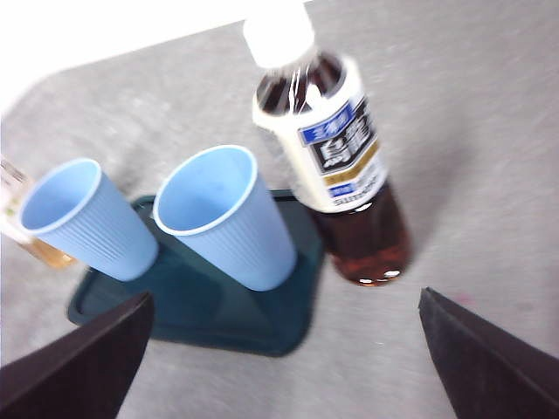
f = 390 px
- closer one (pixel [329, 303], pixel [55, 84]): pixel [329, 303]
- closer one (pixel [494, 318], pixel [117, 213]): pixel [494, 318]
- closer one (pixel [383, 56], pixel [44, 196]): pixel [44, 196]
